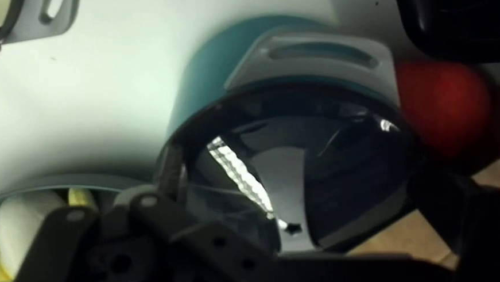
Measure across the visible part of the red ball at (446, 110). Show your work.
Actual size ≈ 4.4 cm
Edge pixels: (440, 61), (452, 156)
Size in pixels = √((452 - 440)² + (156 - 61)²) = 96 px
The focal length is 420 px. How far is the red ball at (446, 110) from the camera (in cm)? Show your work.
Distance = focal length × actual size / size in pixels = 420 × 4.4 / 96 = 19.3 cm
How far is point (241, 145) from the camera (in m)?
0.141
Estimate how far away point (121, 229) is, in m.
0.112
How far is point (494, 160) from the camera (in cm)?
15.9
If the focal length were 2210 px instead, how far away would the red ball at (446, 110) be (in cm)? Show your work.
Distance = focal length × actual size / size in pixels = 2210 × 4.4 / 96 = 101.3 cm
